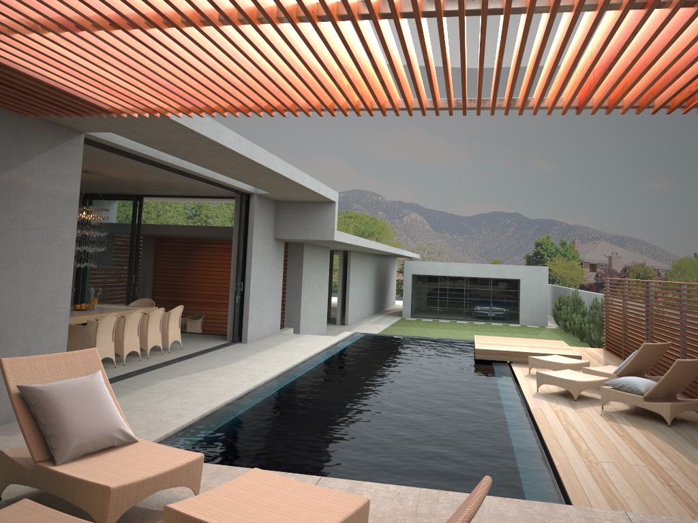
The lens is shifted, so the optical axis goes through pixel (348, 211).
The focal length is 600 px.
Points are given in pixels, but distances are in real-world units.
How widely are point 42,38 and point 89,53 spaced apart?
275 millimetres

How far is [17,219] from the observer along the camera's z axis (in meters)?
6.32

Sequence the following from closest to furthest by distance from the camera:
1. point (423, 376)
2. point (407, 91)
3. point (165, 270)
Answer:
1. point (407, 91)
2. point (423, 376)
3. point (165, 270)

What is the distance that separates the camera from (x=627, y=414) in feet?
25.9

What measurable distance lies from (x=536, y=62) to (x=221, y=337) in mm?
11373

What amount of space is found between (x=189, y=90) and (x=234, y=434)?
360 centimetres

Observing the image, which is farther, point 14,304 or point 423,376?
point 423,376

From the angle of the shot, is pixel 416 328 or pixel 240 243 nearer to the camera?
pixel 240 243

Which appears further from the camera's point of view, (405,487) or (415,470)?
(415,470)

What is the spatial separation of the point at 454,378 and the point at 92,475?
7428 mm

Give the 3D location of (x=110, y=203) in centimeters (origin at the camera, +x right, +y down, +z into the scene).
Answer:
(-587, -19, 1484)

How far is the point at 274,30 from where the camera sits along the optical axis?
3577 millimetres

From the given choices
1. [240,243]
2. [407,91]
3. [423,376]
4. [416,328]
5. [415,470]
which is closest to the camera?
[407,91]

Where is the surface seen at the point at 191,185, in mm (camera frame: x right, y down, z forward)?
(-3236, -522, 12353)

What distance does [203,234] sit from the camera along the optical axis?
14972 mm

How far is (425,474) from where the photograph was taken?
209 inches

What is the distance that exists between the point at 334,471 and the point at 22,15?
422 centimetres

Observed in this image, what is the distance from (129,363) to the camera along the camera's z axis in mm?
9881

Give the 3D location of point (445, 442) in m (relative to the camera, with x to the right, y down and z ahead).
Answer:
(1.01, 2.42, 6.29)

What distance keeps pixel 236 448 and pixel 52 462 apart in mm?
2494

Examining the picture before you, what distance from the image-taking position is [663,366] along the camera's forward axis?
33.9 feet

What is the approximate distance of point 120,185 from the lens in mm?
12903

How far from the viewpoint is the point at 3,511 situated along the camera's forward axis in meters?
2.81
